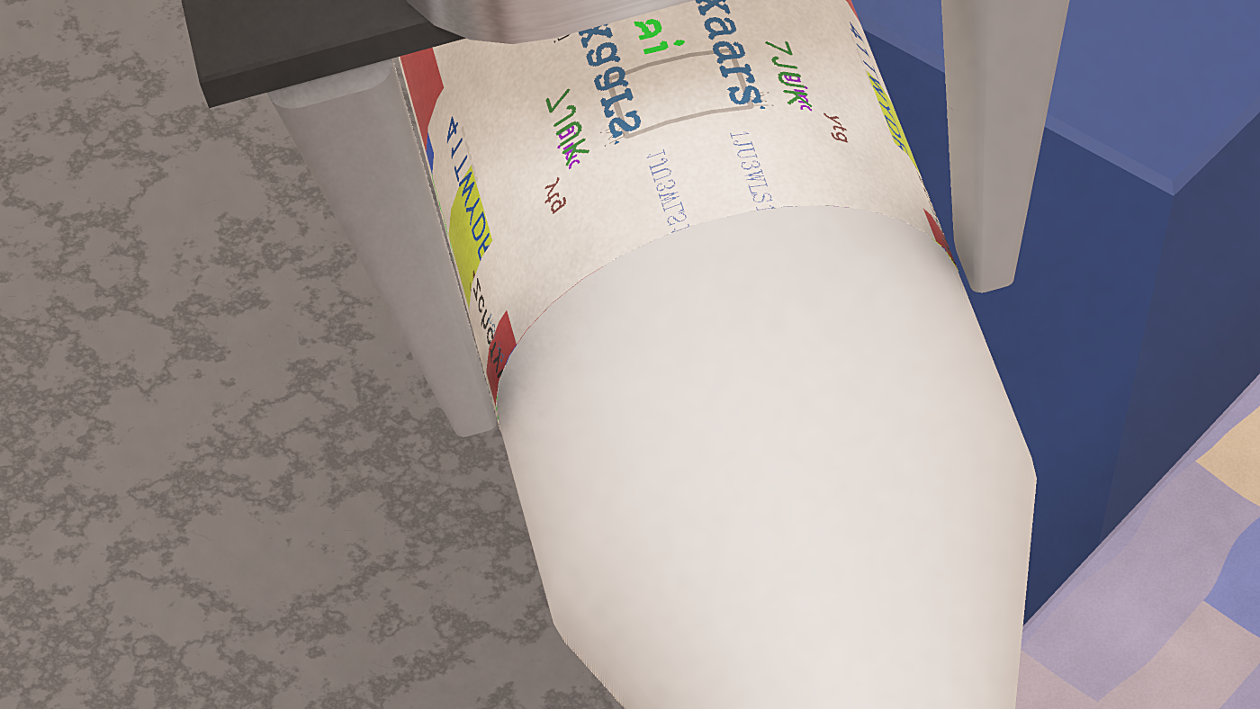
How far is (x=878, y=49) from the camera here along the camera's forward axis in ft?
4.346

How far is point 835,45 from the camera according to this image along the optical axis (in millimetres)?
454

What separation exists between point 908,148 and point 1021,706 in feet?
1.243

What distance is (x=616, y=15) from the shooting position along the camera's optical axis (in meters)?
0.351

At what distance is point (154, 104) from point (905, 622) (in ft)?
6.255

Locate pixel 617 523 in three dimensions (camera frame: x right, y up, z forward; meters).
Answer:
(-0.002, -0.024, 0.408)

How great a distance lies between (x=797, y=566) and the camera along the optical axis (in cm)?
39.8

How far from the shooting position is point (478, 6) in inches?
13.66

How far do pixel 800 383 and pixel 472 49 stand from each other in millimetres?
89

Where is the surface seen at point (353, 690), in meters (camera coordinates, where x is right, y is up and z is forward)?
(-0.180, -0.218, 1.868)

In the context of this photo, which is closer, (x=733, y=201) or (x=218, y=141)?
(x=733, y=201)

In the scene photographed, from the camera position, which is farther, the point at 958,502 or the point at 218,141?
the point at 218,141

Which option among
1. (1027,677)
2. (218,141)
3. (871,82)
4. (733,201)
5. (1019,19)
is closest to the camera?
(1019,19)

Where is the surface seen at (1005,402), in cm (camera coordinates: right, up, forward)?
(5.6, -0.7, 42.8)

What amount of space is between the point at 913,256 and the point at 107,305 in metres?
1.722

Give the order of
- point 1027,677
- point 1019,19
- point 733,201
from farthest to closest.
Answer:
point 1027,677 > point 733,201 > point 1019,19

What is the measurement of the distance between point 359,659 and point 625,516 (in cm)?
149.8

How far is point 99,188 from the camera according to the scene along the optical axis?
2181 millimetres

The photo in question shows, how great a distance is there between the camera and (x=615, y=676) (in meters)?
0.420

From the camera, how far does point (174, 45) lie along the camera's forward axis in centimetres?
229.3

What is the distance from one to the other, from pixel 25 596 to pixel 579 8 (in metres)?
1.630

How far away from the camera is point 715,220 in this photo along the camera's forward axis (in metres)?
0.421

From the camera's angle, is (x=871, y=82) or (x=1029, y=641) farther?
(x=1029, y=641)
